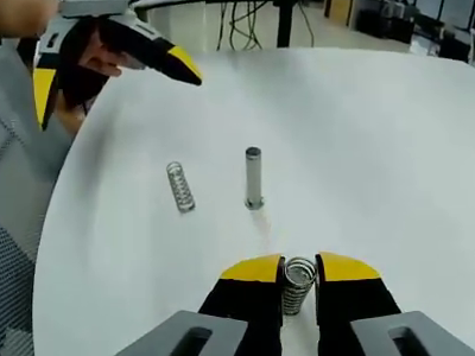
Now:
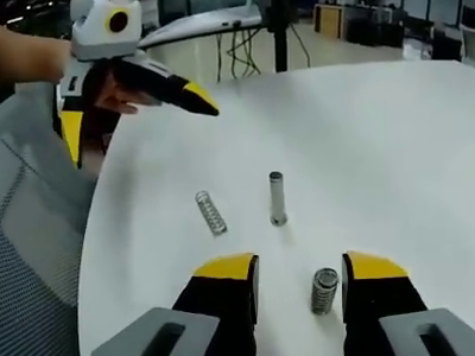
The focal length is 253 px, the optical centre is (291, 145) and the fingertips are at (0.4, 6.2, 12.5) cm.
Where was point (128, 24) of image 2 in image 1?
out of view
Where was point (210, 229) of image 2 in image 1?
[176, 205]
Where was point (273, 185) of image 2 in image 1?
[250, 163]
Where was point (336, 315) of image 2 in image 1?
[307, 316]
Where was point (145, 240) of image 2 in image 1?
[109, 209]
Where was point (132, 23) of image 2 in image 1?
out of view
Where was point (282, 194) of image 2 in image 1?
[259, 173]
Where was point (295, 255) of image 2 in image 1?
[267, 244]
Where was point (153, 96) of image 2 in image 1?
[138, 59]
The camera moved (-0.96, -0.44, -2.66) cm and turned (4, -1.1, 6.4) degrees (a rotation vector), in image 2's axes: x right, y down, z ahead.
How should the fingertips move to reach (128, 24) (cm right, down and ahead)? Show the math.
In image 1: out of view, so can't triangulate
Depth by eye: about 17.7 cm
Right of the camera: about -15.0 cm
Down from the camera: about -11.2 cm
Offset = (right, down, depth) - fingertips = (-15.0, -11.2, 17.7) - (0.4, 6.2, 12.5) = (-15.4, -17.4, 5.2) cm
Between the fingers? no
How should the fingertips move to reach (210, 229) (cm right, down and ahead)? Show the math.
In image 1: (176, 205)
Lens distortion: too large to triangulate
Depth by eye: about 22.6 cm
Right of the camera: about -7.9 cm
Down from the camera: about 8.2 cm
Offset = (right, down, depth) - fingertips = (-7.9, 8.2, 22.6) - (0.4, 6.2, 12.5) = (-8.3, 2.0, 10.1) cm
Between the fingers? no
